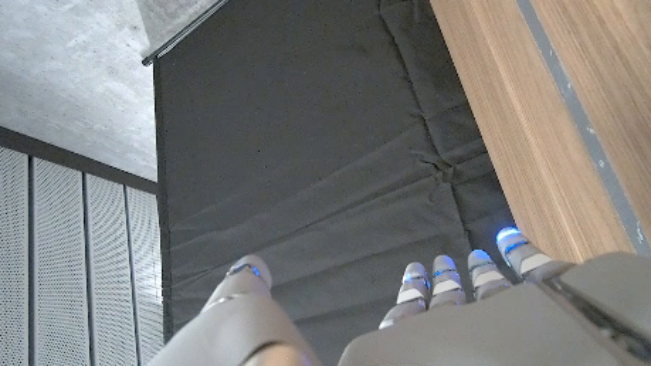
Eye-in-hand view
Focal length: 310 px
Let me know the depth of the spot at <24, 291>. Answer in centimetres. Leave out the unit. 123.5
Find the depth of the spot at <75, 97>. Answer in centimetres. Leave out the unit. 132.5
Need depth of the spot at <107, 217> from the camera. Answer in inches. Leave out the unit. 64.0
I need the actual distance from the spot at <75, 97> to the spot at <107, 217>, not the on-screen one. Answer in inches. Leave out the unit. 21.7
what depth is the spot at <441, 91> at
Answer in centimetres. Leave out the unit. 63.5
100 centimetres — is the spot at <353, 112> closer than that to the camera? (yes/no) yes
